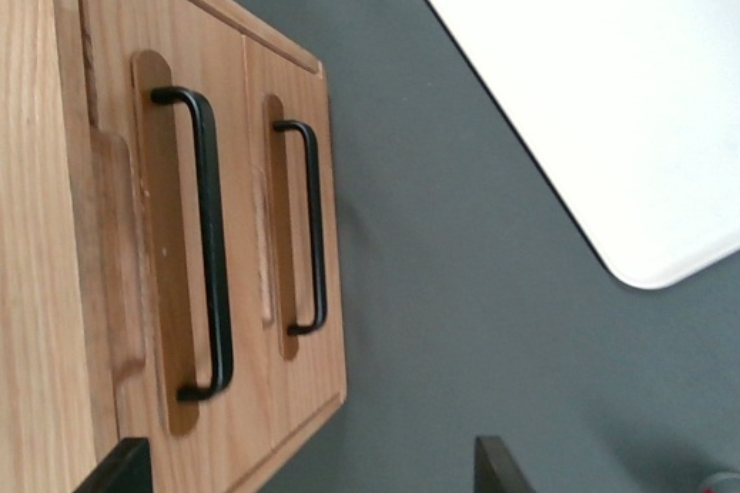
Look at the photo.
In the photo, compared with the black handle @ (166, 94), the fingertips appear lower.
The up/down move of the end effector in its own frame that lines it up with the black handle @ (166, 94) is 12 cm up.
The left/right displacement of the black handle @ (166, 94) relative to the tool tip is 8 cm left.
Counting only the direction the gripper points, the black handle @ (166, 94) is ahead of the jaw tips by 15 cm.
